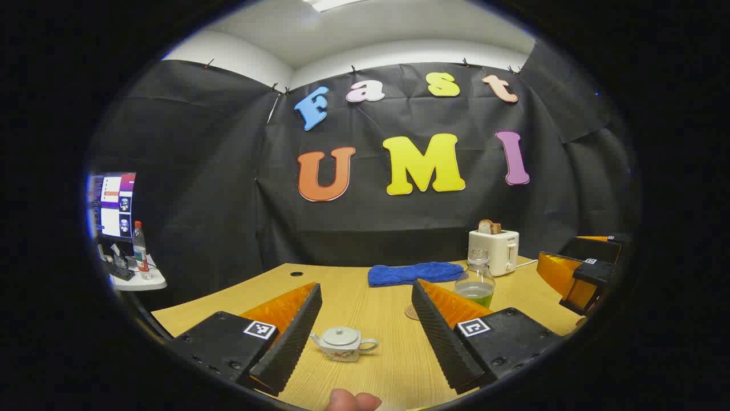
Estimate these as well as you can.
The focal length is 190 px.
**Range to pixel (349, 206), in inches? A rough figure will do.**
32 inches

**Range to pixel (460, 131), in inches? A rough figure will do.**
28 inches

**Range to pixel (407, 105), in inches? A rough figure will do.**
32 inches

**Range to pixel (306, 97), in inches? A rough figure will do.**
40 inches

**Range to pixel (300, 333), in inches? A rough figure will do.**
3 inches

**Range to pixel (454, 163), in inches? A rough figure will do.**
28 inches

